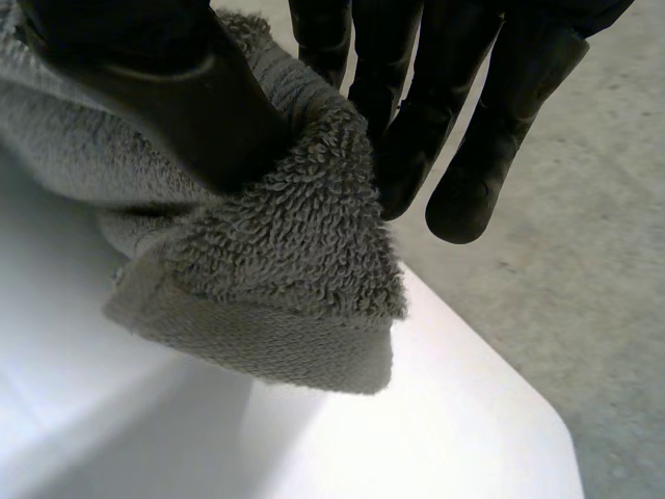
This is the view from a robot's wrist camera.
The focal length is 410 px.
Pixel (664, 194) sits deeper in the scene than pixel (392, 461), by 194 mm.
The real-world distance between pixel (392, 461) and pixel (581, 447) is approximately 473 mm.
Ranking pixel (253, 432) and pixel (568, 171) by depth, the farther comes out as pixel (568, 171).
